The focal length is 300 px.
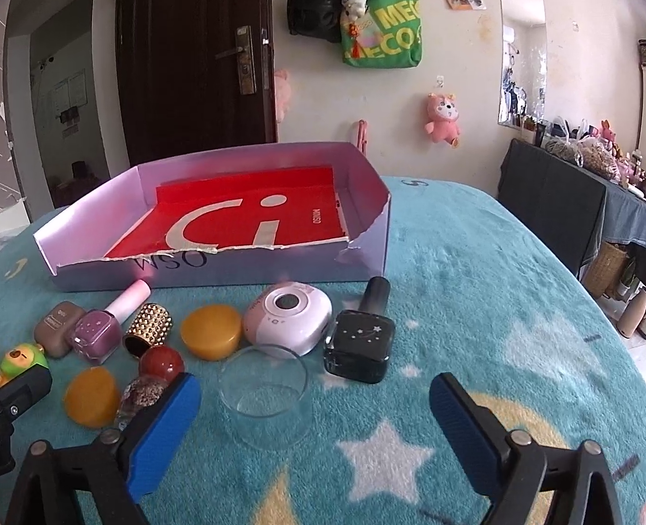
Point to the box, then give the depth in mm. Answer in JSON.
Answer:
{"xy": [265, 274], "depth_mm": 204}

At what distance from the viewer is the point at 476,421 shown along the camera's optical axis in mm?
69

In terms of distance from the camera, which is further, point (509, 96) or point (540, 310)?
point (509, 96)

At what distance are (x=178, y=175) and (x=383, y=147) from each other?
41.82 inches

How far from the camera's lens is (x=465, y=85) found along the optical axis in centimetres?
105.5

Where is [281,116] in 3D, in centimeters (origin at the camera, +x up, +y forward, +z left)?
(60.7, 110.4, 16.3)

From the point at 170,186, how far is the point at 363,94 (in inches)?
40.93

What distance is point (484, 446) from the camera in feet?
0.199

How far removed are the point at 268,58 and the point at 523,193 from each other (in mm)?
1176

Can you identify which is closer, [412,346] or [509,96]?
[412,346]

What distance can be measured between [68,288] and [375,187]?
0.964 ft

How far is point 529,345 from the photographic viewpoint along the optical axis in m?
0.154

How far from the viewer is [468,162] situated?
1.245 meters

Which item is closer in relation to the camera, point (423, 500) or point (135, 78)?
point (423, 500)

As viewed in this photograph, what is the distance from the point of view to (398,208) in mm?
340

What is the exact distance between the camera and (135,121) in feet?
3.406

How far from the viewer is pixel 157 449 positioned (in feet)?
0.208

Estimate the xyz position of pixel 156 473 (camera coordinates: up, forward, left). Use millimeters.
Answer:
(-61, 59, 49)

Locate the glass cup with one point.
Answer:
(265,401)
